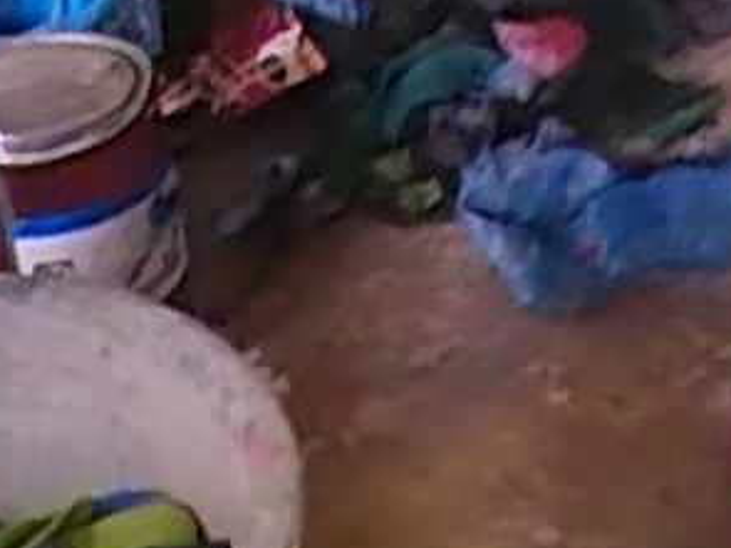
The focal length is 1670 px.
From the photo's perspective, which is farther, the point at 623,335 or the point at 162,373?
the point at 623,335

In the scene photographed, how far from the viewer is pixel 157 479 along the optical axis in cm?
58.9

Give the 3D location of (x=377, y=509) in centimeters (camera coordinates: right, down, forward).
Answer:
(0.5, 9.8, 70.4)

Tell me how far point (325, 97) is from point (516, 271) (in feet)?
0.668

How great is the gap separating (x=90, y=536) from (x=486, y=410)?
0.732 ft

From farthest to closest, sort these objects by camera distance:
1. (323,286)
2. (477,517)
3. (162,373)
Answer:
(323,286), (477,517), (162,373)

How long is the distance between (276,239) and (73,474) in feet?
0.867

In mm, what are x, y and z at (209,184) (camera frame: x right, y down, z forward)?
(-80, -46, 856)

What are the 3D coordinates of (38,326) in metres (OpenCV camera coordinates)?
(-0.117, 0.019, 0.600)

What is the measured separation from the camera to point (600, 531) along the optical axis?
0.697 metres

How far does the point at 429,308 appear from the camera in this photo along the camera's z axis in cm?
80.6

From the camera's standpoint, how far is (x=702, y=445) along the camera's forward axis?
0.706m

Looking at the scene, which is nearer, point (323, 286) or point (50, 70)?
point (50, 70)

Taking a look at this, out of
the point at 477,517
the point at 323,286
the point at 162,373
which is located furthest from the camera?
the point at 323,286

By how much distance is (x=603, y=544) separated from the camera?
69.4 centimetres

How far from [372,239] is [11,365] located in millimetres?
282

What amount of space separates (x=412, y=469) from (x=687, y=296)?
0.524 ft

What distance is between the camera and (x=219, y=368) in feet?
1.816

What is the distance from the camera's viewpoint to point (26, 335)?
602 millimetres

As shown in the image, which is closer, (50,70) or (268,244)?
(50,70)

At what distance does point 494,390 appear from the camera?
2.461ft

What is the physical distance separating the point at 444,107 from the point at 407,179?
6.4cm

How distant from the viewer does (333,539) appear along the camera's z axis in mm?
697
